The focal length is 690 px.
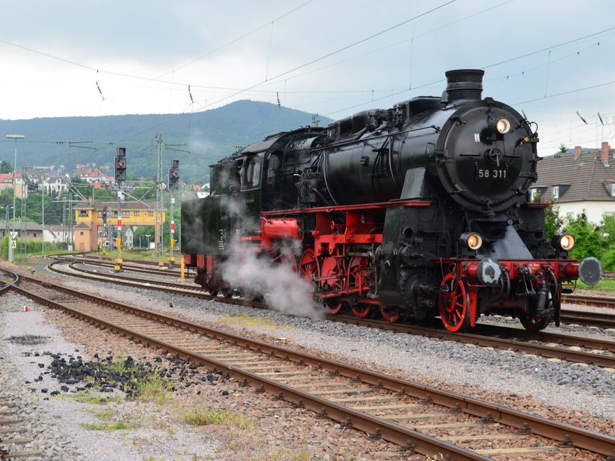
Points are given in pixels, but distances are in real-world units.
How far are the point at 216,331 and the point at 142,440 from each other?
6008 mm

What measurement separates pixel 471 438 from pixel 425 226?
20.6ft

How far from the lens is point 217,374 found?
8.97 m

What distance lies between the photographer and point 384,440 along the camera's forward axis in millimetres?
6006

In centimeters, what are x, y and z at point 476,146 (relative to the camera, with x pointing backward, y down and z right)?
(-1179, -143, 289)

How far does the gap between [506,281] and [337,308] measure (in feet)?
16.5

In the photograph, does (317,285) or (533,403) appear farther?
(317,285)

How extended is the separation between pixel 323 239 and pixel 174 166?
2329 cm

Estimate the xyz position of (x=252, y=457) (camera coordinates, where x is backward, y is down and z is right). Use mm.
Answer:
(-5555, 1837, -446)

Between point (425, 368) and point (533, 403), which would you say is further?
point (425, 368)

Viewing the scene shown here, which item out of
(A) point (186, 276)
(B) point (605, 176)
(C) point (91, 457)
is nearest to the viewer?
(C) point (91, 457)

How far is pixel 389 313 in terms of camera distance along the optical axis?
43.5 feet

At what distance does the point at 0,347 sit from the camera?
11.4 metres

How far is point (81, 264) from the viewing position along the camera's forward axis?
47.5 m

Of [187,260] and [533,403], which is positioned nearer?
[533,403]

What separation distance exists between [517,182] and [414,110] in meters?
2.32

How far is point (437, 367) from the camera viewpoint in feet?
30.6

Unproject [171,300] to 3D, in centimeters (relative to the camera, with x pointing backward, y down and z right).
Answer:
(-2001, 205, -397)

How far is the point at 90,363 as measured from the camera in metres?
9.58

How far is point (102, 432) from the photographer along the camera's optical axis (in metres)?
6.37

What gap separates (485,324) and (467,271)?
3.14 metres

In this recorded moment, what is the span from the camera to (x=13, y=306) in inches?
741

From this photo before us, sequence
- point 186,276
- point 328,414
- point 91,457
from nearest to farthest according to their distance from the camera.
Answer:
point 91,457
point 328,414
point 186,276
